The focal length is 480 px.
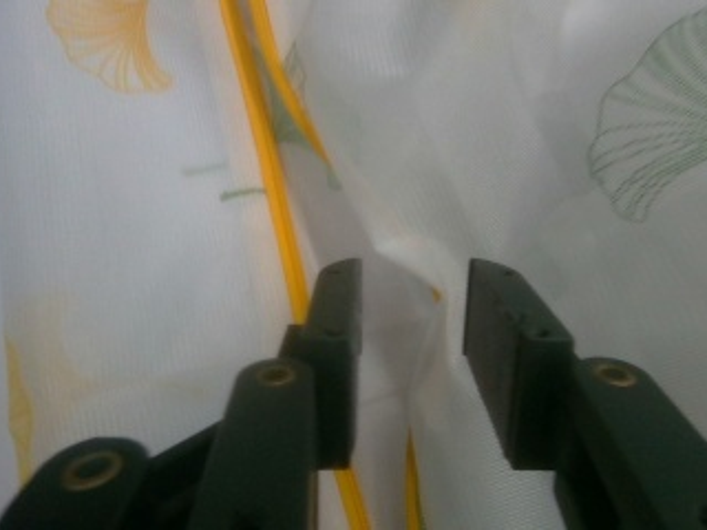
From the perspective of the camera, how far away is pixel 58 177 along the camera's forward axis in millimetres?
146

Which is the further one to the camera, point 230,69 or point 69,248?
point 230,69

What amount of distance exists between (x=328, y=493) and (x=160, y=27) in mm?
155

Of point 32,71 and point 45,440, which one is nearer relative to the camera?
point 45,440

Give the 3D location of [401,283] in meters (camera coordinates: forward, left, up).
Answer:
(0.127, -0.013, -0.005)

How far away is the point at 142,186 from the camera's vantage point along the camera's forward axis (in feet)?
0.482

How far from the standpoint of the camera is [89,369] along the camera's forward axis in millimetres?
131

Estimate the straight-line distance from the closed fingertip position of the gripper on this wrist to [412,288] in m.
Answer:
0.016

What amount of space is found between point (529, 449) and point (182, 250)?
109 millimetres

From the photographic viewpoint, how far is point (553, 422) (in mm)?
70

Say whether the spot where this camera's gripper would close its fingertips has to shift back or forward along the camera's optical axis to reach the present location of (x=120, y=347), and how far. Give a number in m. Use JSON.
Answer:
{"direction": "forward", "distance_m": 0.021}

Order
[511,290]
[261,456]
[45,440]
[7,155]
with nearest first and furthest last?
1. [261,456]
2. [511,290]
3. [45,440]
4. [7,155]

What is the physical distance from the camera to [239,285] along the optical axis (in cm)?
14.1

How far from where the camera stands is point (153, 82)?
0.157 m

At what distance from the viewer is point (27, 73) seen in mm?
154

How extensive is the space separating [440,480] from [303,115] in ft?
0.373

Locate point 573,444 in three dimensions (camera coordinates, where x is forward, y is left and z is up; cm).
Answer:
(6.5, -3.0, -2.5)

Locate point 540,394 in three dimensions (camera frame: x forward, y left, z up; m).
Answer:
(0.070, -0.028, -0.019)

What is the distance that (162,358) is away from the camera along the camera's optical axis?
13.3cm

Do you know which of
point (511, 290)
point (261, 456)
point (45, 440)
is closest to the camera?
point (261, 456)

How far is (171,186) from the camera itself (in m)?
0.148

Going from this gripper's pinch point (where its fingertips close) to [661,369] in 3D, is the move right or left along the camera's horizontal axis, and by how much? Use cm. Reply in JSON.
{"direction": "right", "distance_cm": 8.0}

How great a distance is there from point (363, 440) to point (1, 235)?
0.117 metres

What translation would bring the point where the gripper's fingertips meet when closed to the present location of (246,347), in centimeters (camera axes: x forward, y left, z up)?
(2.4, 4.3, -1.7)

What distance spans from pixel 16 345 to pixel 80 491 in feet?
0.320

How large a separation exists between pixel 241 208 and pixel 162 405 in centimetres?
6.0

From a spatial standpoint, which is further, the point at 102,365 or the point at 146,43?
the point at 146,43
